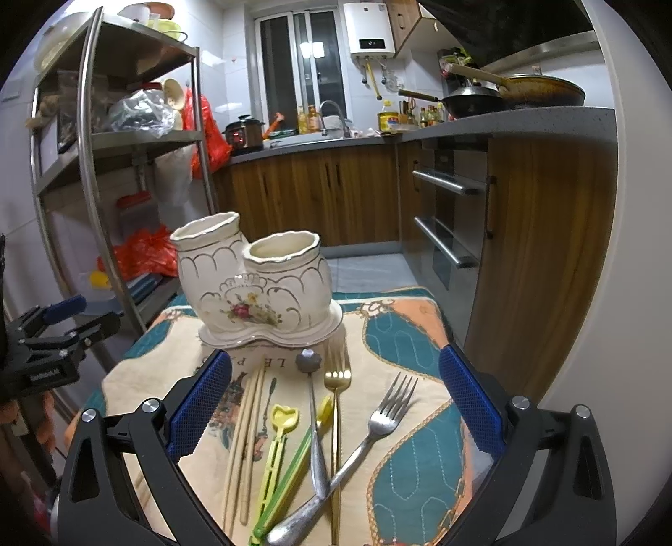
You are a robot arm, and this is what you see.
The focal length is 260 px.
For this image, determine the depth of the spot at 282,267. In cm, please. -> 23.5 centimetres.
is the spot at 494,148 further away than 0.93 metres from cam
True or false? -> False.
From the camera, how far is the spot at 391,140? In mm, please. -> 1369 millimetres.
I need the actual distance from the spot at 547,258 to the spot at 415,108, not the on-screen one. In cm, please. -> 171.5 centimetres.
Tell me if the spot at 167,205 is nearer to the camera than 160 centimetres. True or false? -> True.
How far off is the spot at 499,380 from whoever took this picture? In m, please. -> 0.505 metres.
